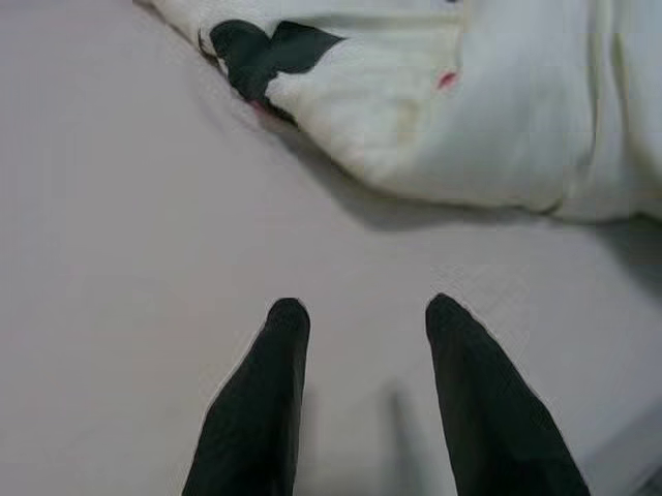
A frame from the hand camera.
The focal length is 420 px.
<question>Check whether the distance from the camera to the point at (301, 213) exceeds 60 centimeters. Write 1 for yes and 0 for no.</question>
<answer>0</answer>
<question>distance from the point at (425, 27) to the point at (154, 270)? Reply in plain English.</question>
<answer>A string stretched from the point at (425, 27) to the point at (154, 270) would measure 25.9 centimeters.</answer>
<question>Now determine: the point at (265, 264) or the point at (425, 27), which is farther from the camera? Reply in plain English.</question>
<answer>Of the point at (265, 264) and the point at (425, 27), the more remote from the camera is the point at (425, 27).</answer>
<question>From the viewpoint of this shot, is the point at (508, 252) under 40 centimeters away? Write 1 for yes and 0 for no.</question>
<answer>1</answer>
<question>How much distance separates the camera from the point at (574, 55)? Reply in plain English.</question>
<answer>The range from the camera to the point at (574, 55) is 20.6 centimeters.</answer>
